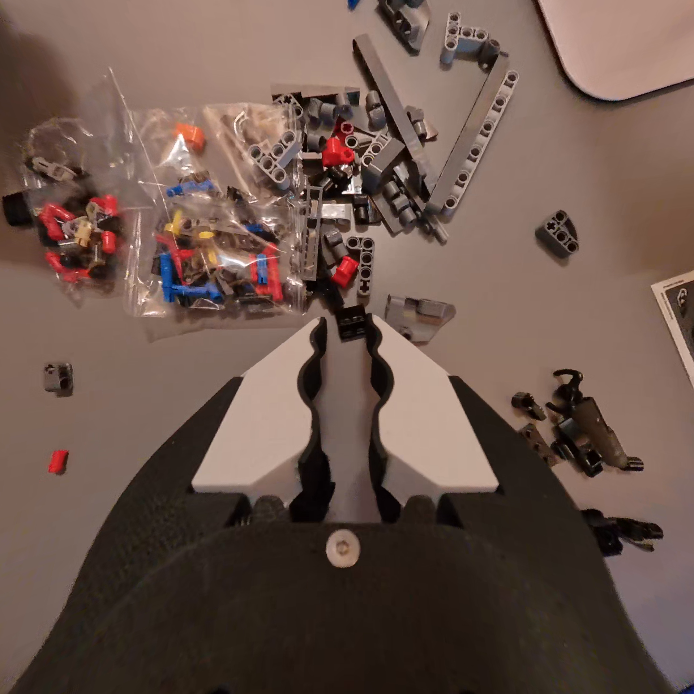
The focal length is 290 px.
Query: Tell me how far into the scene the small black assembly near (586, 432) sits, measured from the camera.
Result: 15.2 cm
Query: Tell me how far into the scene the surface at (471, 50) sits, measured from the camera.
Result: 16.8 cm
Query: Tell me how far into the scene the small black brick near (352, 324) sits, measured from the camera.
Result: 15.7 cm
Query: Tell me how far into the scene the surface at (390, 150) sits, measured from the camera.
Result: 15.6 cm
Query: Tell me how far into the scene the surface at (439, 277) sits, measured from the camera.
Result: 16.3 cm
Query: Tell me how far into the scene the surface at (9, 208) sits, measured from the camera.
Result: 15.3 cm
